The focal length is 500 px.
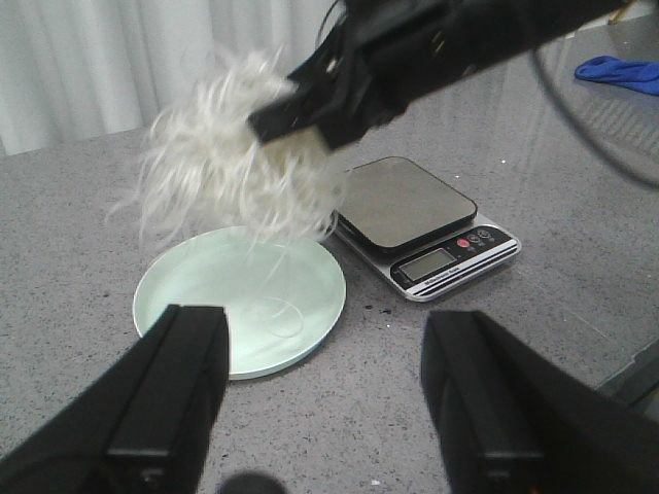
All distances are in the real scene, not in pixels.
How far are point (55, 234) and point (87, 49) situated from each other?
0.276 m

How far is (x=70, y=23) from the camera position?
654mm

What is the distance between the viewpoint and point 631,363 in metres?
0.401

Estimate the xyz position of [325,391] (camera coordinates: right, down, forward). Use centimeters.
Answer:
(-0.3, 12.7, 38.5)

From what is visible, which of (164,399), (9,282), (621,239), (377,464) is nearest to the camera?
(164,399)

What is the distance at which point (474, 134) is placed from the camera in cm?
74.3

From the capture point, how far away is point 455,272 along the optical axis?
18.29 inches

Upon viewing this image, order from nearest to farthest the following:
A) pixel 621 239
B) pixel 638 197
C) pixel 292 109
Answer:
pixel 292 109 → pixel 621 239 → pixel 638 197

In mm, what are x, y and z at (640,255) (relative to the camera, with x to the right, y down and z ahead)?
(318, 32, 522)

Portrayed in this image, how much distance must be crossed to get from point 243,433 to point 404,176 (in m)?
0.329

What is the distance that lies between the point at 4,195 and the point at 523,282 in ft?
1.925

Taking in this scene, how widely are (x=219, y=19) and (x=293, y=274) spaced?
1.506 feet

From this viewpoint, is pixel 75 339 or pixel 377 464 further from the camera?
pixel 75 339

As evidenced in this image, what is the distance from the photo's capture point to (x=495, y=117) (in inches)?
31.12

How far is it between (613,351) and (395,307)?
0.180 meters

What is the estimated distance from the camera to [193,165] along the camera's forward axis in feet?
1.072

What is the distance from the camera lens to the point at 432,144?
0.718 metres

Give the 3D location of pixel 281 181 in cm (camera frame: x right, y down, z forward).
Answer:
(-3.2, -2.8, 33.2)

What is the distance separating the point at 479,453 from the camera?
0.076 meters

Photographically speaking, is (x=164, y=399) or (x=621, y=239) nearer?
(x=164, y=399)

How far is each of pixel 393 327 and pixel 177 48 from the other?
52.9 cm

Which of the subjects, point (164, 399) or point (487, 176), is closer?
point (164, 399)

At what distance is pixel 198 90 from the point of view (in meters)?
0.319
